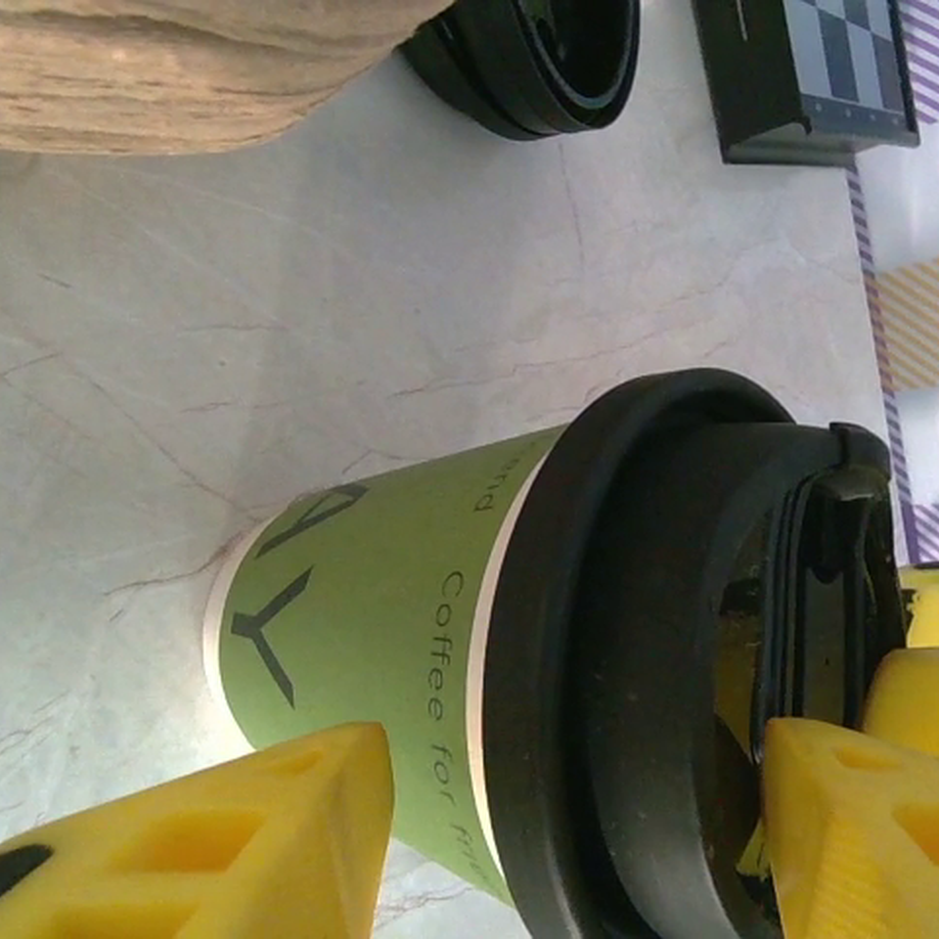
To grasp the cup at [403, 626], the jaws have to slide left.
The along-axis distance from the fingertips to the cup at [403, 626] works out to 21 millimeters.
